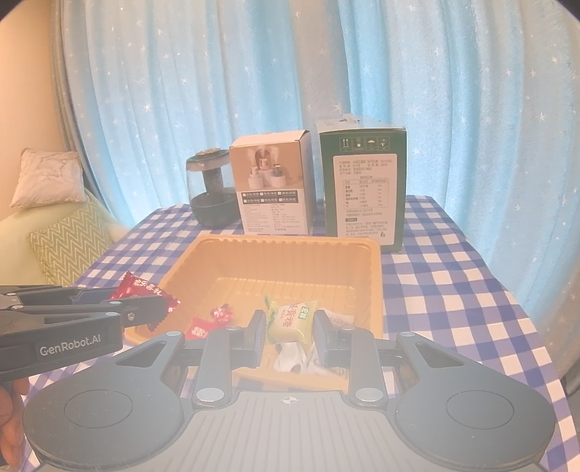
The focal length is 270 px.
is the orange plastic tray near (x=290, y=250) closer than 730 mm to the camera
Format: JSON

{"estimate": true}

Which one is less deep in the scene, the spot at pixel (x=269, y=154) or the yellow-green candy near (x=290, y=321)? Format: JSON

{"estimate": "yellow-green candy near (x=290, y=321)"}

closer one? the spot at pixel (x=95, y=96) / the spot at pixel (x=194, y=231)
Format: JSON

{"estimate": "spot at pixel (x=194, y=231)"}

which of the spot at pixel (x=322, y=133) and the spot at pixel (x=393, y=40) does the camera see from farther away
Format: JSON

{"estimate": "spot at pixel (x=393, y=40)"}

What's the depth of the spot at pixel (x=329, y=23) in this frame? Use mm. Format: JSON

{"estimate_mm": 449}

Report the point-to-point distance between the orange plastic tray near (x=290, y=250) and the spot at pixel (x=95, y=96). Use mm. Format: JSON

{"estimate_mm": 1271}

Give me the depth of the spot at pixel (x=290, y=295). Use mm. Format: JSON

{"estimate_mm": 376}

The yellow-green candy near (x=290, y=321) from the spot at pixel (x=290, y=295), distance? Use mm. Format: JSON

{"estimate_mm": 241}

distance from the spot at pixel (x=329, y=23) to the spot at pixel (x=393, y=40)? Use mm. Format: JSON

{"estimate_mm": 154}

